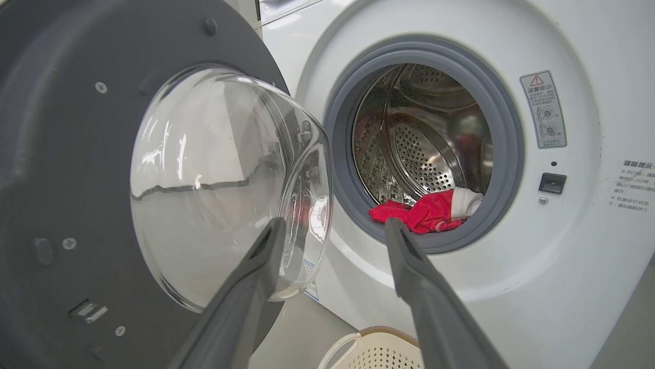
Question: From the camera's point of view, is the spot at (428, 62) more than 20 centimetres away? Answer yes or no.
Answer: yes

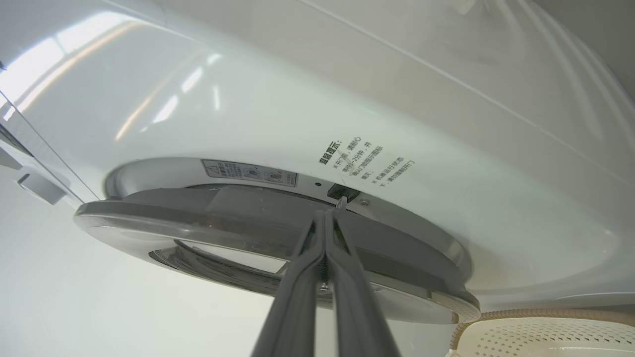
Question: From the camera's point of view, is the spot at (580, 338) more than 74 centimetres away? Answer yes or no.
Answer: no

